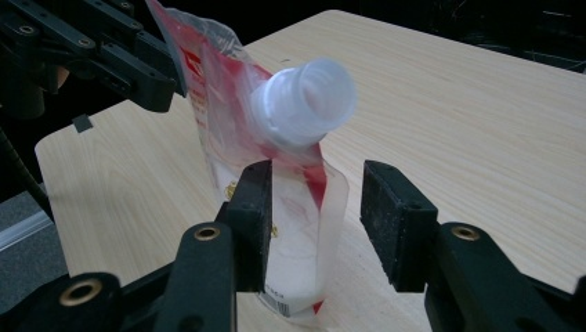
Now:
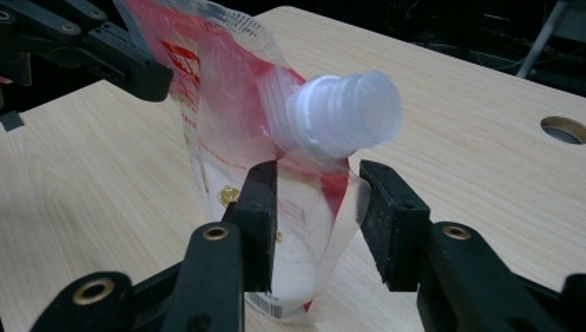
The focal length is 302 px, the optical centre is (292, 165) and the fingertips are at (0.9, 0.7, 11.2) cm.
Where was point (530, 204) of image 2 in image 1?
out of view
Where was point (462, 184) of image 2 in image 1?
[535, 193]
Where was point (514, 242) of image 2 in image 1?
out of view
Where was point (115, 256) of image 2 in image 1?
[172, 247]
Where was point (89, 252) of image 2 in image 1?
[149, 245]
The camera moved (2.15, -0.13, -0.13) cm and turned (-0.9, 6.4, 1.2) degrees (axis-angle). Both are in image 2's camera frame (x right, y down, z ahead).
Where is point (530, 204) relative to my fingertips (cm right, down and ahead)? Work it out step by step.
Same point in image 1: out of view, so can't triangulate
Depth by eye ≈ 27.7 cm
Right of the camera ≈ 22.1 cm
Down from the camera ≈ 3.6 cm
Offset = (right, down, depth) − fingertips = (22.1, 3.6, 27.7) − (0.9, 0.7, 11.2) = (21.2, 2.9, 16.5) cm
Between the fingers? no
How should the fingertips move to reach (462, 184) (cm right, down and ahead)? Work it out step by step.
Same point in image 1: (535, 193)
Lens distortion: small, but there's too little parallax to triangulate reliably
Depth by eye ≈ 29.5 cm
Right of the camera ≈ 16.8 cm
Down from the camera ≈ 1.9 cm
Offset = (right, down, depth) − fingertips = (16.8, 1.9, 29.5) − (0.9, 0.7, 11.2) = (15.9, 1.2, 18.3) cm
Between the fingers? no
